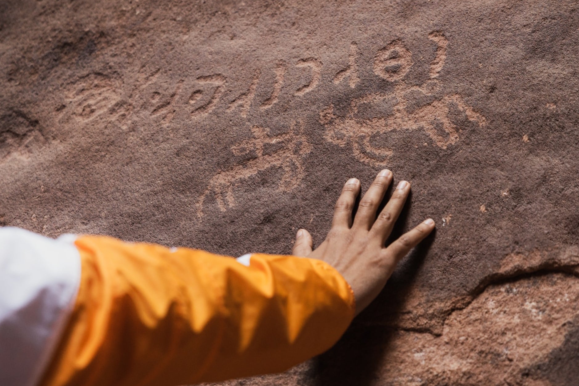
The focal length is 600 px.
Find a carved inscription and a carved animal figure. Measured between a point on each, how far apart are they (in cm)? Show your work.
Carved inscription: at (289, 142), depth ≈ 81.7 cm
Carved animal figure: at (400, 112), depth ≈ 78.5 cm
Gap across the image ≈ 15.0 cm
Depth gap = 81.7 - 78.5 = 3.2 cm
Straight-line distance = √(gap across the image² + depth gap²) = √(15.0² + 3.2²) = 15.3 cm
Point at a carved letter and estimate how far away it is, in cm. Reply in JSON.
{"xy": [275, 86], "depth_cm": 85.5}
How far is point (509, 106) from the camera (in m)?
0.742
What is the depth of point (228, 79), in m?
0.882
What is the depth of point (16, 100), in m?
0.981
